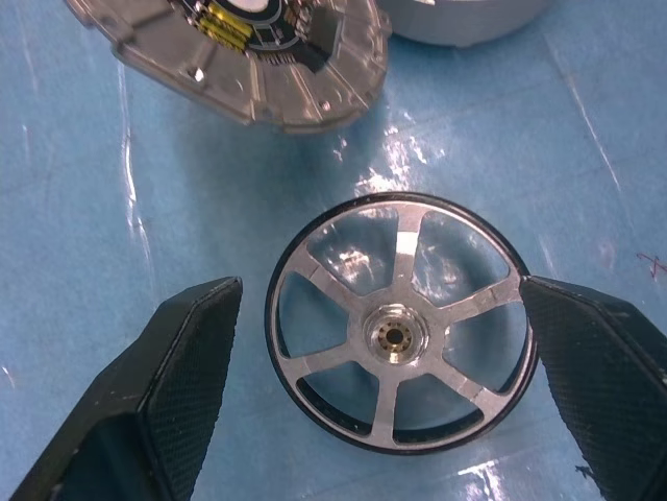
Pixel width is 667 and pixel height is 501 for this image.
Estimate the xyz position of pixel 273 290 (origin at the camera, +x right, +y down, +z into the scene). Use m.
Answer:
(-0.020, 0.012, 0.134)

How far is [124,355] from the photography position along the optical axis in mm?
67

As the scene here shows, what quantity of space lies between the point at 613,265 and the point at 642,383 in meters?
0.10

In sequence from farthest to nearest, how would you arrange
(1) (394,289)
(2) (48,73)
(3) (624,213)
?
1. (2) (48,73)
2. (3) (624,213)
3. (1) (394,289)

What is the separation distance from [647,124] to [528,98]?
0.04m

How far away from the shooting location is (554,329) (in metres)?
0.09

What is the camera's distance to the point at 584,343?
77 mm

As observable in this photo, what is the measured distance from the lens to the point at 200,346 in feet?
0.25

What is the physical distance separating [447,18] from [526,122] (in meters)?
0.05

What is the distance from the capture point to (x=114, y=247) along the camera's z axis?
0.16 meters

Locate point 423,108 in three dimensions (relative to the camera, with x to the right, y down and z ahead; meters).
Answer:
(0.032, -0.054, 0.151)

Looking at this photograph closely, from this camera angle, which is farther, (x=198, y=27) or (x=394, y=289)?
(x=394, y=289)

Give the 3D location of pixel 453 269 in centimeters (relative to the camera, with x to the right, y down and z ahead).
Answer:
(4.2, 0.5, 14.8)

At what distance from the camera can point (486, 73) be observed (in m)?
0.15

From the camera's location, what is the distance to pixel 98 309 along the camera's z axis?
0.15 metres

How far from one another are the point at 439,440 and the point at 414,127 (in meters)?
0.11

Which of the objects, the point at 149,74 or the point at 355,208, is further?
the point at 355,208

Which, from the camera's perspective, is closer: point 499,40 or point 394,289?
point 394,289

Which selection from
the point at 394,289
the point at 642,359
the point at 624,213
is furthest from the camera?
the point at 624,213

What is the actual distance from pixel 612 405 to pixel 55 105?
0.682ft

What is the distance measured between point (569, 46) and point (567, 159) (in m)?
0.04

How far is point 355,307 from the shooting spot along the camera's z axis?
0.13 m

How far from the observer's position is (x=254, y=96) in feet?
0.31
